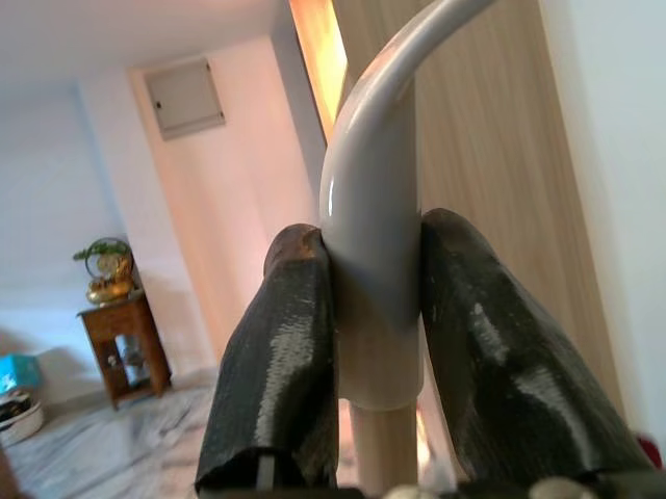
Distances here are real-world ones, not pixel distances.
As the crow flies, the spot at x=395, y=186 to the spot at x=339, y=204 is 1 cm.
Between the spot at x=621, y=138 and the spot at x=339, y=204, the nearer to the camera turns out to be the spot at x=339, y=204.
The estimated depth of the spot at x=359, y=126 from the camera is 7 cm.
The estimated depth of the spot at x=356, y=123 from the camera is 7 cm.
